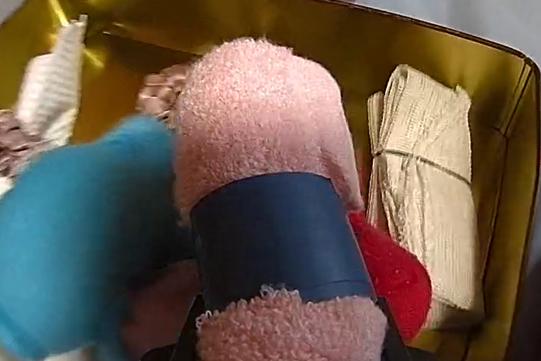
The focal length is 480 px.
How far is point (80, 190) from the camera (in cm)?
13.4
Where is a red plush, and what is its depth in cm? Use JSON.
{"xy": [397, 275], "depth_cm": 11.8}
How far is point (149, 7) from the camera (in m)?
0.249
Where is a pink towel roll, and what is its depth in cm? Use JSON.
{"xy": [259, 110], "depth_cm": 11.6}
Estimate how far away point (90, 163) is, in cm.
13.9
